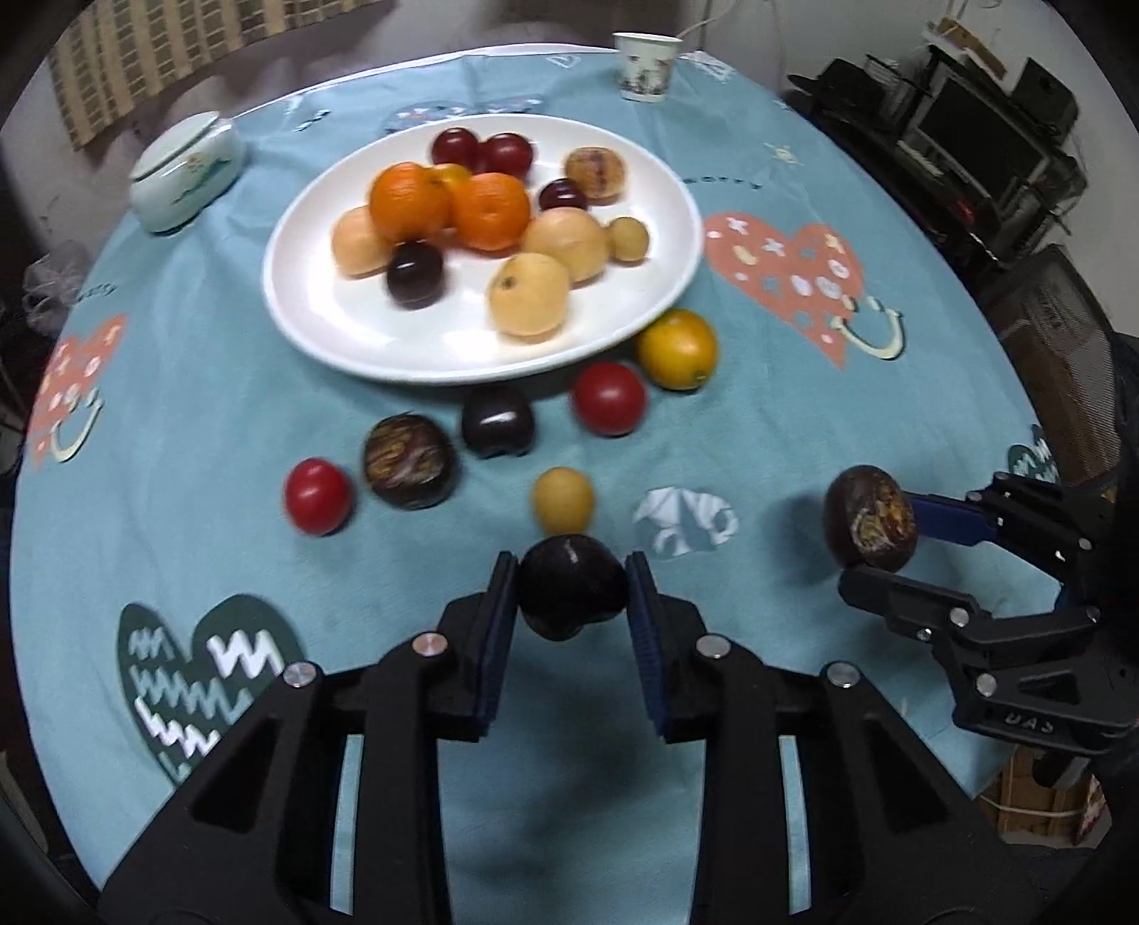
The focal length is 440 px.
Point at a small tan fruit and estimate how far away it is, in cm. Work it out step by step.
Pixel: (527, 297)
Edge pixels: (487, 289), (567, 300)
Apparent span = sqrt((567 - 487)^2 + (300 - 289)^2) = 81 px
True span ≈ 3.6 cm
Depth = focal length * true span / apparent span = 440 * 3.6 / 81 = 19.6 cm
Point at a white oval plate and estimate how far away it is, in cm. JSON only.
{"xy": [346, 322], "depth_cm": 20.0}
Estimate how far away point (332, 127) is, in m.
0.305
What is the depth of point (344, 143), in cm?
29.3
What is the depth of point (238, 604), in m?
0.144
